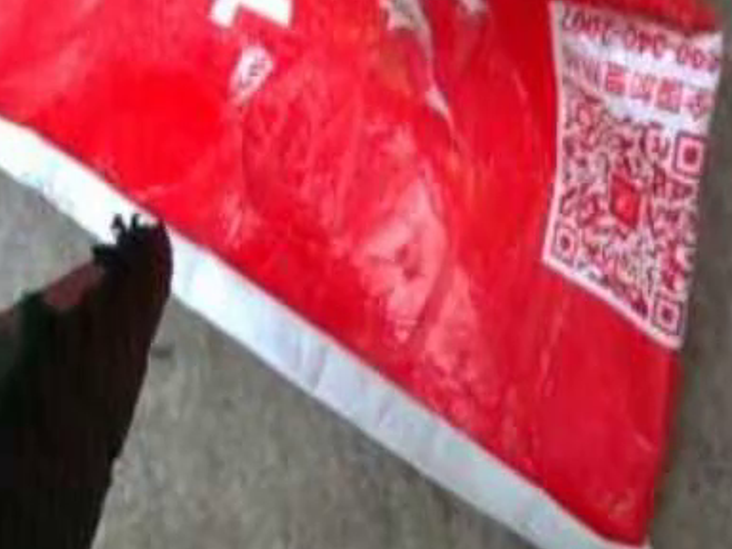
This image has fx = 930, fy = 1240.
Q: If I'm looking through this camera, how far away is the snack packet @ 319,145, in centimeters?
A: It's roughly 16.6 cm from the lens.
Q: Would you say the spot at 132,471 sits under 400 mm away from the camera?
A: yes
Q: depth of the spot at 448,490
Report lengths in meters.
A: That's 0.157 m.
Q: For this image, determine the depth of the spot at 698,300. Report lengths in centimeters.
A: It's 15.2 cm away.
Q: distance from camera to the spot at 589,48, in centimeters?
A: Roughly 13.4 cm from the viewpoint.
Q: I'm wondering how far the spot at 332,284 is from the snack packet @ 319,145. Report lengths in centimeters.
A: That's roughly 1.9 cm.
